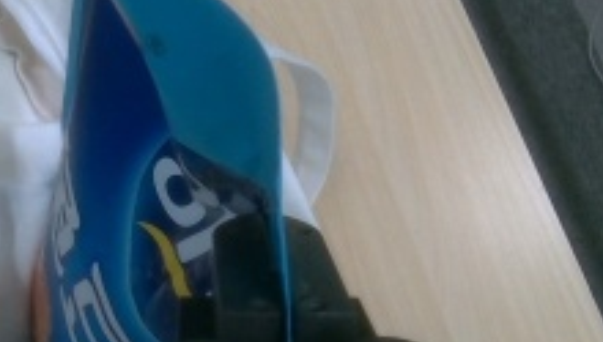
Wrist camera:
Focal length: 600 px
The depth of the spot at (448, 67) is 43.9 cm.
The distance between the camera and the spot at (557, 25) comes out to 137.5 cm.
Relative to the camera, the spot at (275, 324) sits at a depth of 7.8 cm.
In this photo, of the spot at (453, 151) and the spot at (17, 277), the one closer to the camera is the spot at (17, 277).
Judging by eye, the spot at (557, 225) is 42.9 cm from the camera.
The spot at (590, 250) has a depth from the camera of 122.2 cm.
